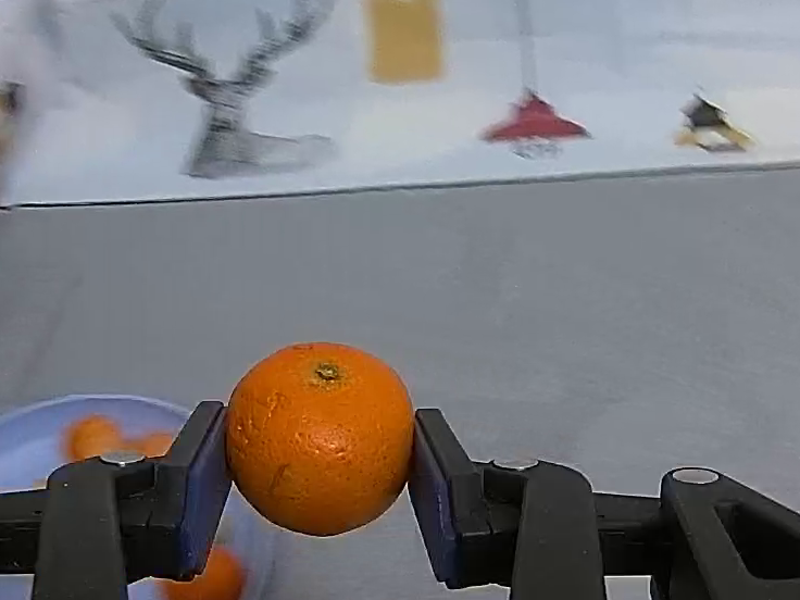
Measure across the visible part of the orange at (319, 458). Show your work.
True size ≈ 3.3 cm
Endpoints: (319, 344), (319, 535)
Apparent size = 535 − 344 = 191 px
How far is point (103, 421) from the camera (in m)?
0.398
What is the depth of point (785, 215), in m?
0.473
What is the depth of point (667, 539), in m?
0.084
